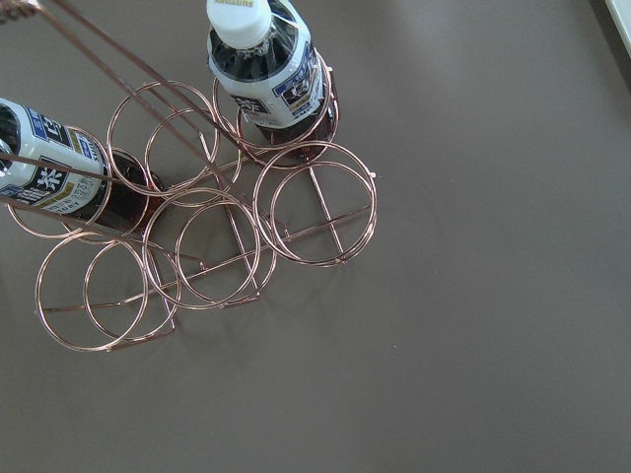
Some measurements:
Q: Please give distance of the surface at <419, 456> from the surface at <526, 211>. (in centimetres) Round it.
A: 24
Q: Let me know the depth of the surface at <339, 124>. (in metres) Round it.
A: 0.44
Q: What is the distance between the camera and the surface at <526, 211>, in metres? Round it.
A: 0.42
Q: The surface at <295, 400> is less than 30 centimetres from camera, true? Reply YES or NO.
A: NO
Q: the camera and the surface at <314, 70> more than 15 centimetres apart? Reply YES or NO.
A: YES
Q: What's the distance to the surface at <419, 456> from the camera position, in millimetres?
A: 409
